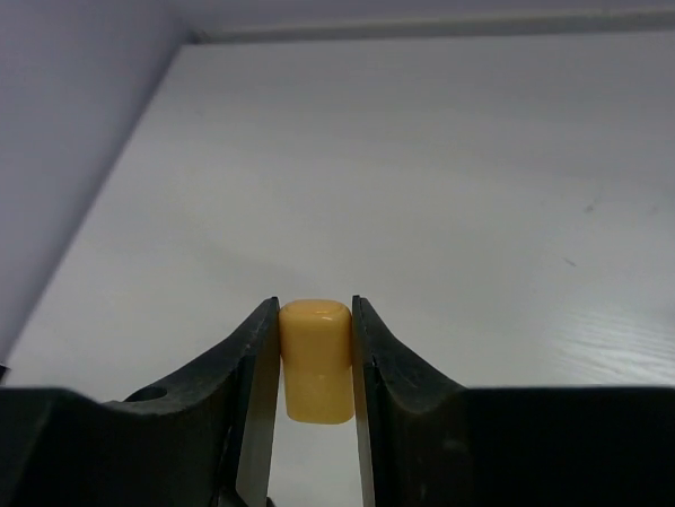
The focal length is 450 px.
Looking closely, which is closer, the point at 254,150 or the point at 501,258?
the point at 501,258

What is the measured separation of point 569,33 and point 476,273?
275mm

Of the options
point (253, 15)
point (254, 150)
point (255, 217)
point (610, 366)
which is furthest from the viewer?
point (253, 15)

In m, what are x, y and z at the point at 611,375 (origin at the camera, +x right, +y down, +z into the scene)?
(0.197, 0.088, 0.320)

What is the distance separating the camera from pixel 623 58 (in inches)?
16.22

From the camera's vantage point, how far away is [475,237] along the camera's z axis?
0.40m

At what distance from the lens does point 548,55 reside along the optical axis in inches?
17.53

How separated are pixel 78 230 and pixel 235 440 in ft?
2.19

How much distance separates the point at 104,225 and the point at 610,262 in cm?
60.6

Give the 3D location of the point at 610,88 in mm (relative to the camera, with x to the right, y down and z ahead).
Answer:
(249, -151, 405)

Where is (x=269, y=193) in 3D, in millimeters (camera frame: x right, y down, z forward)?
(-80, -70, 519)

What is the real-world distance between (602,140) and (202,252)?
0.42 metres

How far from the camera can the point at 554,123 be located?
1.356 feet

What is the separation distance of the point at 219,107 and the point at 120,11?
22.4cm

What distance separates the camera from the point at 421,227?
42.5 centimetres

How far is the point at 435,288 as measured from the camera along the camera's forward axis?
15.64 inches

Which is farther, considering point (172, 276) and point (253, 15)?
point (253, 15)

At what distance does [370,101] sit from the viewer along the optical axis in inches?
20.22

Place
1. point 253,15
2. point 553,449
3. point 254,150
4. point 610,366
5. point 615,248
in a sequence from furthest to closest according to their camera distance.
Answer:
point 253,15
point 254,150
point 615,248
point 610,366
point 553,449

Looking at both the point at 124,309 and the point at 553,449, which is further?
the point at 124,309

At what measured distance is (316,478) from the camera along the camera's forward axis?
0.37 meters

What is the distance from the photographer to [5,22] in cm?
54.0

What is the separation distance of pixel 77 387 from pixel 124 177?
0.970 ft
